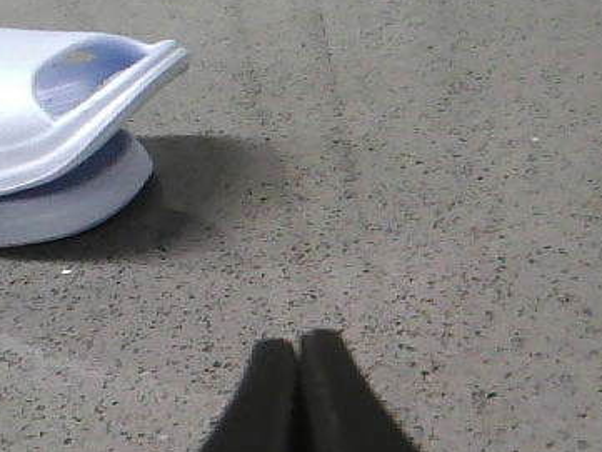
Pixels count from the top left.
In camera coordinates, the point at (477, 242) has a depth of 31.6 centimeters.
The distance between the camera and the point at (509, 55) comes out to 42.7 centimeters.
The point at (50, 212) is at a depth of 36.4 centimeters.
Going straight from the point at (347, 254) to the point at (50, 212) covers 13.6 centimeters.
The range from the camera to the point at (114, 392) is 29.8 centimeters.
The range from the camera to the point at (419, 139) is 38.3 centimeters.
